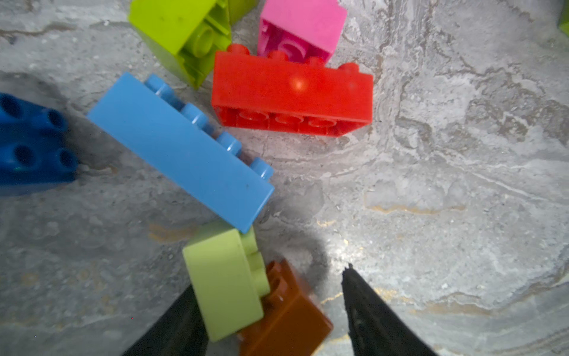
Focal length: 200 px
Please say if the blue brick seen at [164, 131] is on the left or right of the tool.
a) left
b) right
a) left
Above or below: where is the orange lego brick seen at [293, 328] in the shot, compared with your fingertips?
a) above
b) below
b) below
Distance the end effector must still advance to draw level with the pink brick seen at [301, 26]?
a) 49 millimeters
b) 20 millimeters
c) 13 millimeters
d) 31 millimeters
d) 31 millimeters
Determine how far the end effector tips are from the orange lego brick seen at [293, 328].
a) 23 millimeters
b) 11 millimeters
a) 23 millimeters
